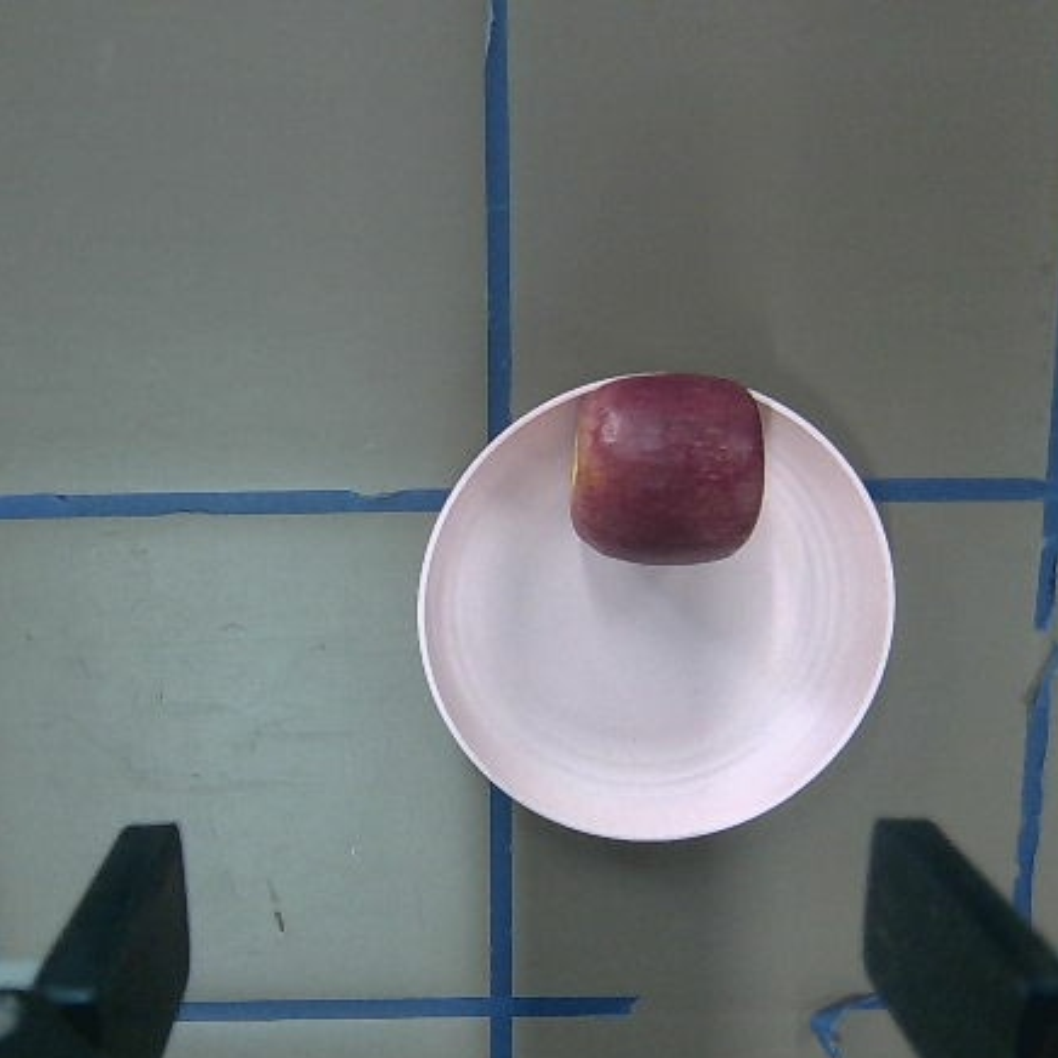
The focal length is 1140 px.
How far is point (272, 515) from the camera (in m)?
0.493
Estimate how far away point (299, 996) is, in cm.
52.9
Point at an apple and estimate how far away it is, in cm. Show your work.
Position in the image: (666, 469)
Endpoints: (570, 465), (762, 473)
Size in the image = √((762 − 570)² + (473 − 465)²) = 192 px
Actual size ≈ 7.0 cm
Depth = focal length × actual size / size in the image = 1140 × 7.0 / 192 = 41.6 cm
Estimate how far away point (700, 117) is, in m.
0.467
